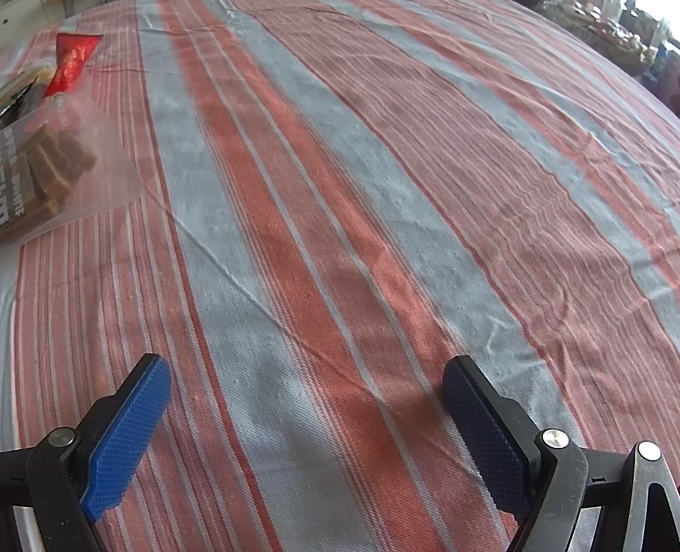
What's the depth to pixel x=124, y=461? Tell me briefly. Its depth is about 73 mm.
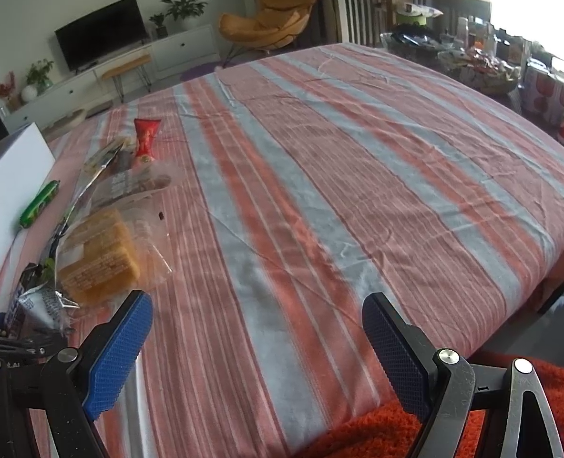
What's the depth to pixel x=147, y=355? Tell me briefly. Its depth is about 192 mm.
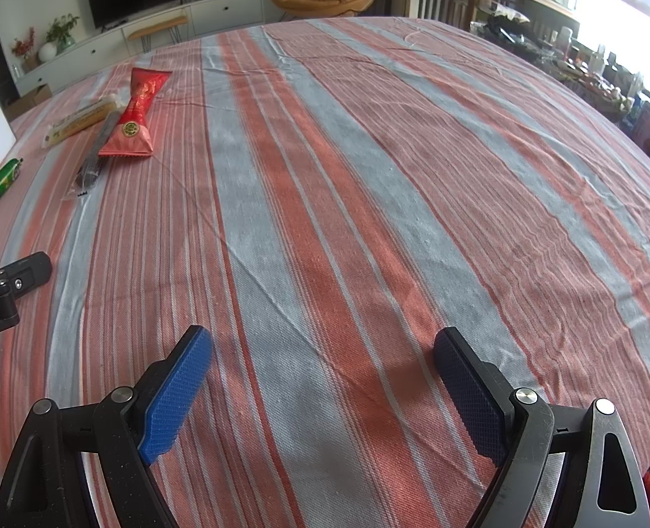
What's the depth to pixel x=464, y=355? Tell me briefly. Its depth is about 91 mm.
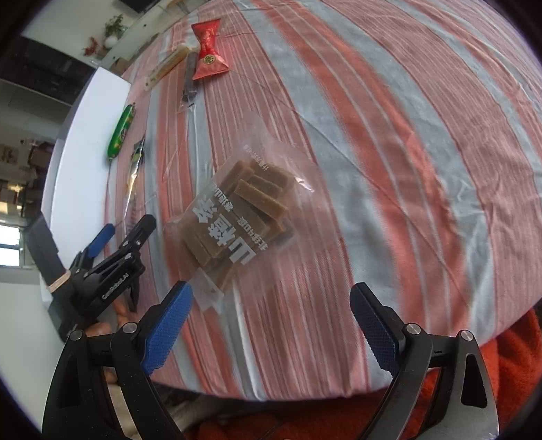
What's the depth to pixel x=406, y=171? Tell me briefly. Its depth is about 120 mm.
